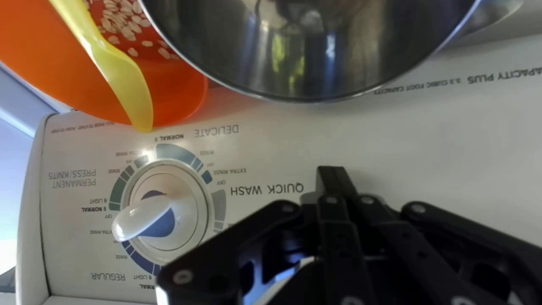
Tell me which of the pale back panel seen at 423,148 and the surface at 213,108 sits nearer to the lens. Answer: Looks like the pale back panel seen at 423,148.
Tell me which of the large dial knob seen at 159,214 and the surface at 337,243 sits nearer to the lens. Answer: Looks like the surface at 337,243.
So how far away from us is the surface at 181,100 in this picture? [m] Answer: About 0.21m from the camera.
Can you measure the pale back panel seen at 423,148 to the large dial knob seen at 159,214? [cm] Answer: Close to 15cm.
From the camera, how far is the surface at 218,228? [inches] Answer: Roughly 8in.
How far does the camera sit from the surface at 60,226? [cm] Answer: Looks like 24cm.
